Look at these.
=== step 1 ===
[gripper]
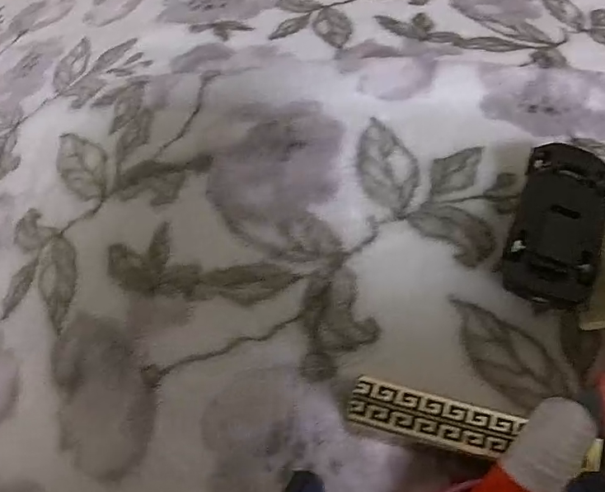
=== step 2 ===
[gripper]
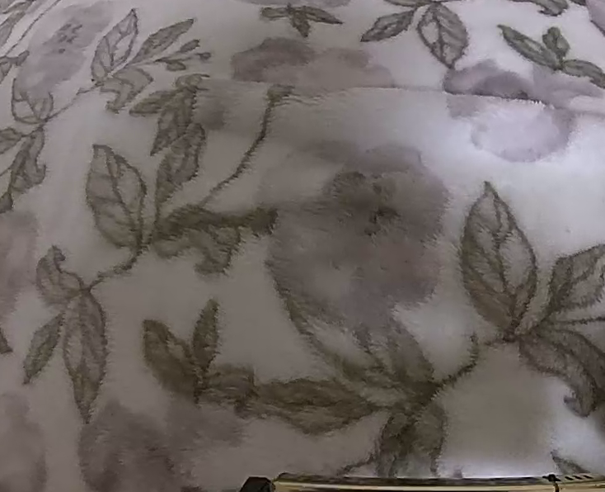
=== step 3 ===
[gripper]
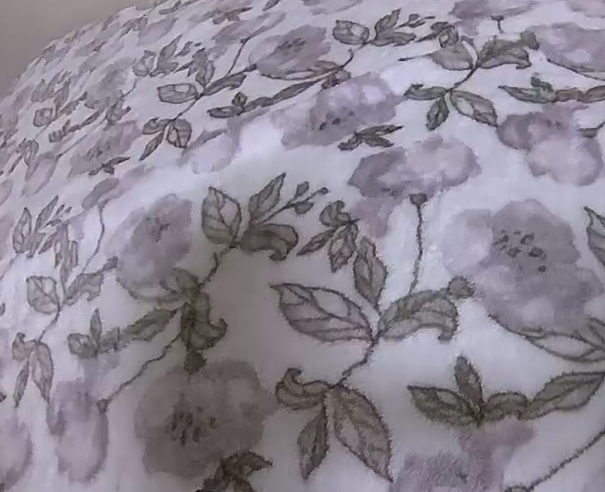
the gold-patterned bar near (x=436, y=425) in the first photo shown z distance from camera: 136 millimetres.
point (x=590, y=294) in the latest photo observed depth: 192 millimetres.
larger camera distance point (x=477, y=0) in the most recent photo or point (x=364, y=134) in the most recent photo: Point (x=477, y=0) in the most recent photo.
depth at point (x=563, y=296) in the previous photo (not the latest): 145 millimetres.
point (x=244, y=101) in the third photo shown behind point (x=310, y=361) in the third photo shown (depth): 137 millimetres.
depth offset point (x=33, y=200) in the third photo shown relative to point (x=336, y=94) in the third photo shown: 91 millimetres.
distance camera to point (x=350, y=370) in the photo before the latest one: 148 millimetres.
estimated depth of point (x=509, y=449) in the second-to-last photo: 129 millimetres.
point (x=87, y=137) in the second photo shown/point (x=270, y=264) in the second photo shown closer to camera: Point (x=270, y=264) in the second photo shown.
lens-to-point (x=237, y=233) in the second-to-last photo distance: 173 millimetres.
